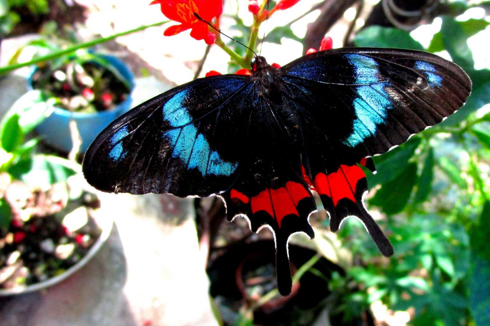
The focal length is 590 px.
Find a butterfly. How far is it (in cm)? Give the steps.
Pixel: (280, 138)
Edges: (86, 177), (470, 93)
Apparent span = √((470 - 86)² + (177 - 93)²) = 393 px
Physical span ≈ 11.8 cm
Distance from the camera = focal length · physical span / apparent span = 590 · 11.8 / 393 = 17.7 cm
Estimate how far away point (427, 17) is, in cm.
26.2
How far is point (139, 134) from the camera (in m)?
0.162
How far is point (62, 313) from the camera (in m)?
0.274
